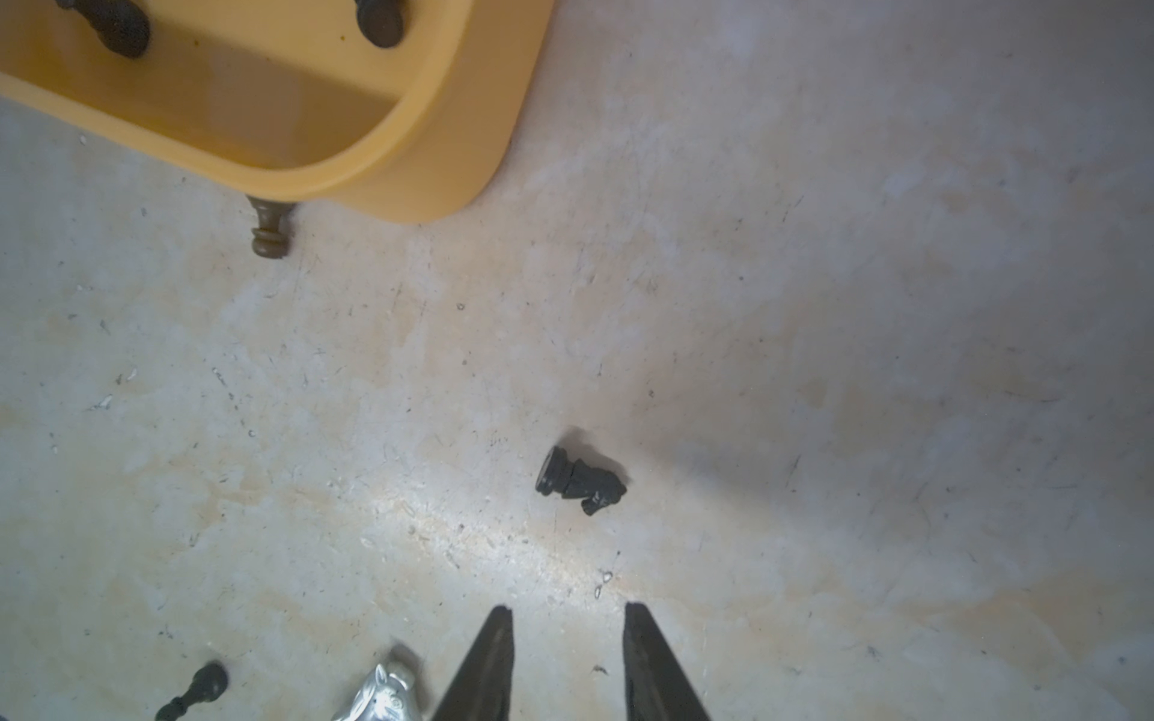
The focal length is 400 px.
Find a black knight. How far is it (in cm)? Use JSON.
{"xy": [580, 478], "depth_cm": 14.5}
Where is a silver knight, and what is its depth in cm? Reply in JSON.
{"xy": [378, 696], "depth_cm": 16.6}
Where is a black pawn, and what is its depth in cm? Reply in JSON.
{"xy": [195, 689], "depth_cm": 18.6}
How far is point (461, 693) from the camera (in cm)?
6.7
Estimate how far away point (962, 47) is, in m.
0.125
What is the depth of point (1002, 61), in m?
0.123
